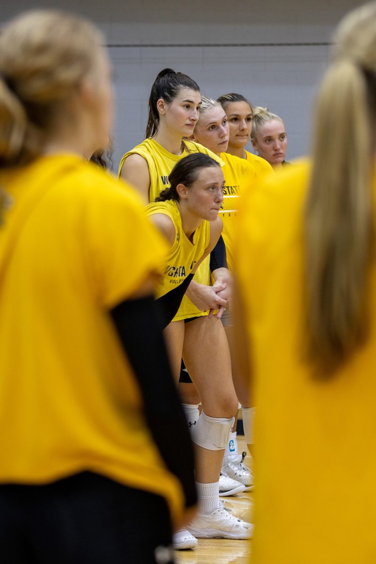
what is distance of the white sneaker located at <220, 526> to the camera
approximately 4.31 m
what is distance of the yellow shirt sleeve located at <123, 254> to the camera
approximately 2.49 m
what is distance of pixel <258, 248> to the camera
approximately 2.55 m
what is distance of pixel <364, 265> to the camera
approximately 2.47 m
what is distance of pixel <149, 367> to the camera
approximately 2.51 m
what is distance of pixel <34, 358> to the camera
approximately 2.50 m
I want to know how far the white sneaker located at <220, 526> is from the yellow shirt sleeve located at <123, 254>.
approximately 2.10 m
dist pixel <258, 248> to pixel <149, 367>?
approximately 0.37 m
